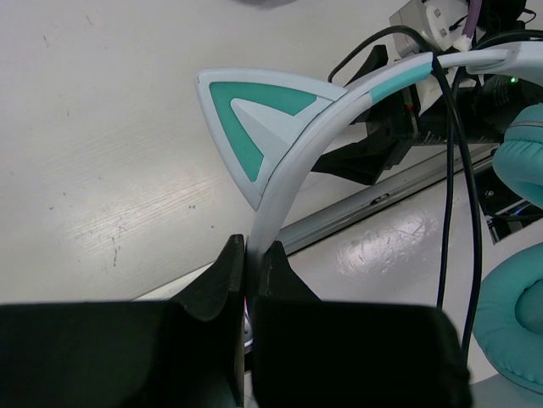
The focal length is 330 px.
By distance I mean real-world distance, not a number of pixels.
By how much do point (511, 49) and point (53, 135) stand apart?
1.669 ft

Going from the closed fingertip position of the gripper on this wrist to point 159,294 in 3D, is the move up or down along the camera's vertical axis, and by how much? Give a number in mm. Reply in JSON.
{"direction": "down", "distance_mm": 108}

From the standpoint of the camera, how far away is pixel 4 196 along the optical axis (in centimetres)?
44.3

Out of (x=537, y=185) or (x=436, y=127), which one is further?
(x=436, y=127)

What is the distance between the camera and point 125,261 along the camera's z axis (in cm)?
46.5

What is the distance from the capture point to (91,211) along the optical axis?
0.458 meters

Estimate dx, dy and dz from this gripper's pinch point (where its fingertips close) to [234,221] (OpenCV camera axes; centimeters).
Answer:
(-4.8, 0.4, 33.7)

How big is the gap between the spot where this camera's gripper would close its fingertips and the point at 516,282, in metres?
0.132

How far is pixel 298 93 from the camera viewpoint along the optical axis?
115 mm

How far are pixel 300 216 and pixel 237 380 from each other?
0.422 metres

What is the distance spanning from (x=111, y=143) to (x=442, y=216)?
509 millimetres

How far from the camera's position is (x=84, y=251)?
0.457 m

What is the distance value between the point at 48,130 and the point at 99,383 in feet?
1.723

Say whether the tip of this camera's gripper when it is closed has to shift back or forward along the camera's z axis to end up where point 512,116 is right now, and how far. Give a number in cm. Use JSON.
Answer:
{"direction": "forward", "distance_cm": 11.9}

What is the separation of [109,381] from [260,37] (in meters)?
0.534

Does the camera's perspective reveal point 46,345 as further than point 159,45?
No

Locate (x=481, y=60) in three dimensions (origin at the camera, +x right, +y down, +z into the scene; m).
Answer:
(0.082, -0.057, 0.129)

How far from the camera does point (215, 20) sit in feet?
1.584

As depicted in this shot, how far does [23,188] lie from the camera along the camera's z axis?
1.463 feet

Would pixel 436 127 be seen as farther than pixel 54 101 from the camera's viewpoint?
No

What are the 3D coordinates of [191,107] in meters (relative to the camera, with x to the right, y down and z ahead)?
(-0.115, -0.143, 0.478)

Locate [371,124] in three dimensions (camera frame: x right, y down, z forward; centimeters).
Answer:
(11.0, -9.1, 36.5)

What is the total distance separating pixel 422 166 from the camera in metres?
0.529

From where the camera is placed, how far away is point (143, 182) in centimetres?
46.8

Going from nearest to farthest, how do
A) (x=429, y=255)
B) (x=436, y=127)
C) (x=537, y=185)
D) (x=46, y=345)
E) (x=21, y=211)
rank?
(x=46, y=345) → (x=537, y=185) → (x=436, y=127) → (x=21, y=211) → (x=429, y=255)

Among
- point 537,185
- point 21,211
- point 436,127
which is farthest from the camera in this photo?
point 21,211

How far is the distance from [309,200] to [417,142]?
0.697 feet
